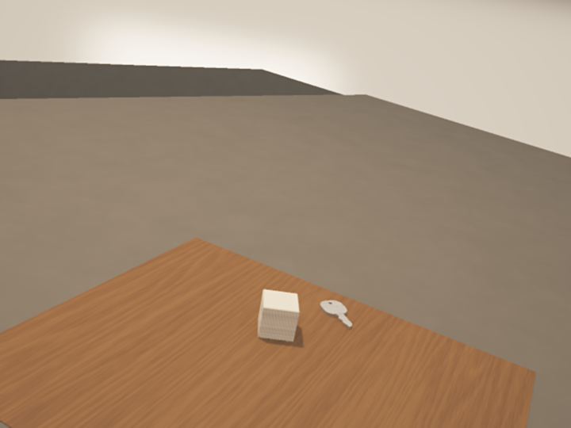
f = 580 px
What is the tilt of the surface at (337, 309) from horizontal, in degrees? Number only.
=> 1
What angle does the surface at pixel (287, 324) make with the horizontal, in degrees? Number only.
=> 90
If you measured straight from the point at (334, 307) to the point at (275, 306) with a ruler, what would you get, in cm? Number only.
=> 9
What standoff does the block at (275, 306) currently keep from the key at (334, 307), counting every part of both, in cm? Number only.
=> 4
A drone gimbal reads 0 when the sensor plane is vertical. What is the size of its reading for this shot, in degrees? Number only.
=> 21
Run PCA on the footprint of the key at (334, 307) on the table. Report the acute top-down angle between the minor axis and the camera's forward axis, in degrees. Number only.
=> 66
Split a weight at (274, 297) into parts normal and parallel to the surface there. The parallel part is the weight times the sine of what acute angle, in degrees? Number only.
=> 0
